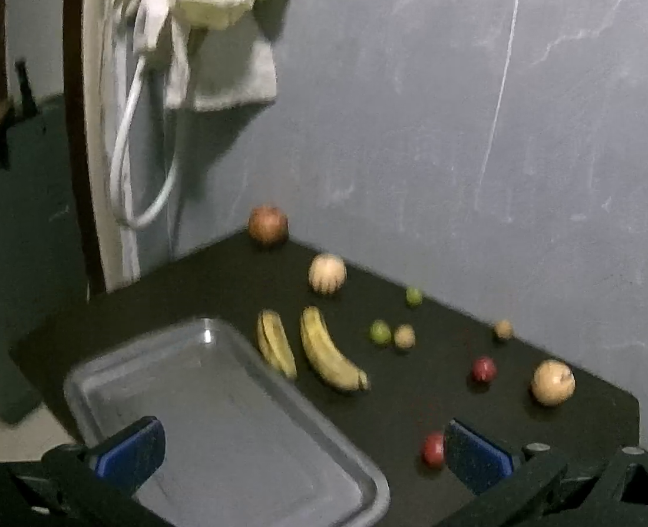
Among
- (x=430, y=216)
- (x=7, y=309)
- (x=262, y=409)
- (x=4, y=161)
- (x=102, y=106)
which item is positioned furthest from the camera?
(x=7, y=309)

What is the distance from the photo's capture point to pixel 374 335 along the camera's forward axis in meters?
0.517

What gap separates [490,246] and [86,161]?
73.8 centimetres

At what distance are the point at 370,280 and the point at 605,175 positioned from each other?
367 mm

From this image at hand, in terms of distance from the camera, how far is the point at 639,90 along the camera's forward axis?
37.5 centimetres

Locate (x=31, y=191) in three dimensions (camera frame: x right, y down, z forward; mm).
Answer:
(-762, -213, 955)

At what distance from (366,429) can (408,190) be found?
0.333 m

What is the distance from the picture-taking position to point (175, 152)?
761 mm

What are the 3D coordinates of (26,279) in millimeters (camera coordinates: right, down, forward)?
(-823, 23, 1013)

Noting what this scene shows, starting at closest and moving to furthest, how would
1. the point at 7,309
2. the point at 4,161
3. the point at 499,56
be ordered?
the point at 499,56
the point at 4,161
the point at 7,309

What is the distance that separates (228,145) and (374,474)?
0.598m

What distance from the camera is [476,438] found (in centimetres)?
11.9

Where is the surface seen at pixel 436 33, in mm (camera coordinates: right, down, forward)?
(142, -293, 487)

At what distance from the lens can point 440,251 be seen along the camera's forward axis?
23.72 inches

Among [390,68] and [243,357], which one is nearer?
[243,357]

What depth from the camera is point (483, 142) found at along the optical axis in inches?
20.19

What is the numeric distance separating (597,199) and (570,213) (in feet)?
0.135

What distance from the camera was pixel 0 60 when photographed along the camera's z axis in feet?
3.996

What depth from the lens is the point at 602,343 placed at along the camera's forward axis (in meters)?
0.502

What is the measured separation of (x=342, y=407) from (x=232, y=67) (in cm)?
51.4

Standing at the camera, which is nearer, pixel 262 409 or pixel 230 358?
pixel 262 409

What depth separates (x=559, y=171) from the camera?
47.0 centimetres
